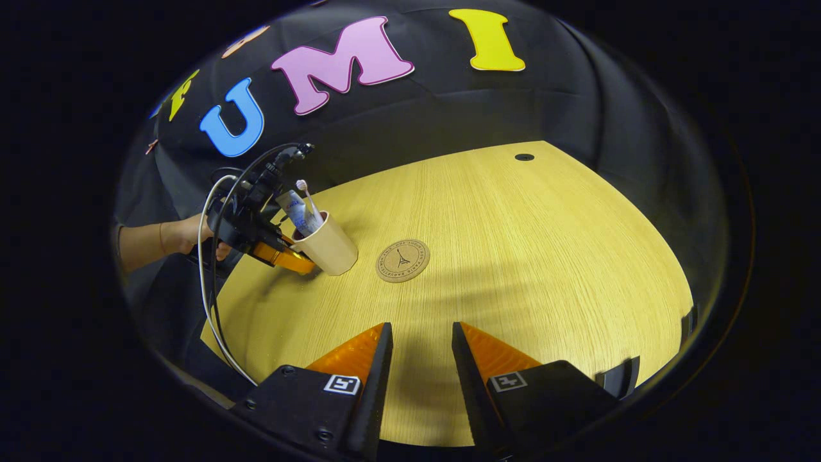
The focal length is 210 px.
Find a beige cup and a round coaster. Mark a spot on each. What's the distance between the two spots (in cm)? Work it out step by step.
Beige cup: pixel (326, 246), depth ≈ 30.4 cm
Round coaster: pixel (403, 260), depth ≈ 31.1 cm
Difference in the image plane ≈ 12.4 cm
Depth difference = 31.1 - 30.4 = 0.7 cm
Straight-line distance = √(difference in the image plane² + depth difference²) = √(12.4² + 0.7²) = 12.4 cm
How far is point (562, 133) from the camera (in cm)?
44.7
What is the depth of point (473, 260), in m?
0.269
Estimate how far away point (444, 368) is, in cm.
16.8
